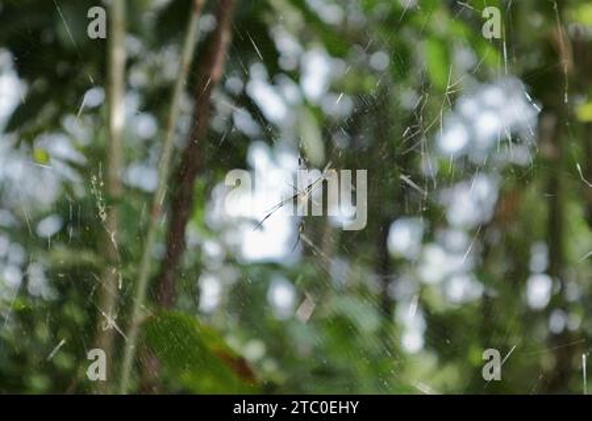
So how far away from us is the surface at (x=503, y=170) in this picture? Use a full sentence. -> Measured from the camera, the surface at (x=503, y=170) is 1.83 metres away.
Please tell me the depth of the green leaf located at (x=196, y=354) as seen from the camera. Use a full sentence. -> The green leaf located at (x=196, y=354) appears at a camera distance of 1.77 metres.
Now find how far the spider located at (x=297, y=199) is from the green leaf located at (x=196, y=354). Use a full sentence. -> The segment joining the green leaf located at (x=196, y=354) and the spider located at (x=297, y=199) has a length of 0.24 metres.
Work out how far the surface at (x=528, y=163) is from the camera's viewpoint. Use a full sentence. -> The estimated depth of the surface at (x=528, y=163) from the camera is 1.83 metres.
Q: distance between the surface at (x=528, y=163) and the surface at (x=503, y=170)? Use a full sentence. -> A straight line from the surface at (x=528, y=163) to the surface at (x=503, y=170) would be 0.04 metres long.
the depth at the surface at (x=401, y=49)? Use a full sentence. -> The range from the camera to the surface at (x=401, y=49) is 1.83 metres.
How far away from the viewer does the spider located at (x=297, y=199) sit? Use a full sentence. -> Along the camera's viewing axis, the spider located at (x=297, y=199) is 1.80 metres out.
